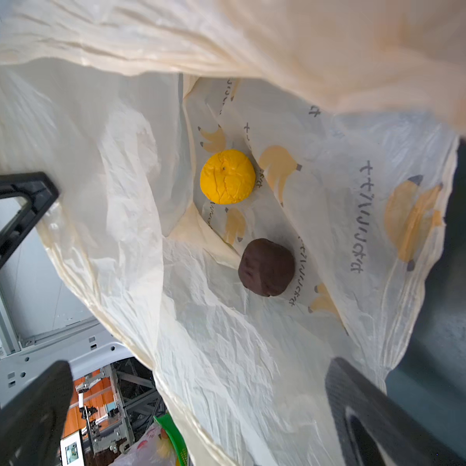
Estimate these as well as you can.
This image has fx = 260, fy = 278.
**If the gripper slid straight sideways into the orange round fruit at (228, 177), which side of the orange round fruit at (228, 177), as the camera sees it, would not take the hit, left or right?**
right

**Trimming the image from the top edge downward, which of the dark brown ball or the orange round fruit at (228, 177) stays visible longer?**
the dark brown ball

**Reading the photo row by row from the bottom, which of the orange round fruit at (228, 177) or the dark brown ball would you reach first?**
the dark brown ball

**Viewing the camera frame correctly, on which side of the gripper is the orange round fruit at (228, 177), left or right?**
right

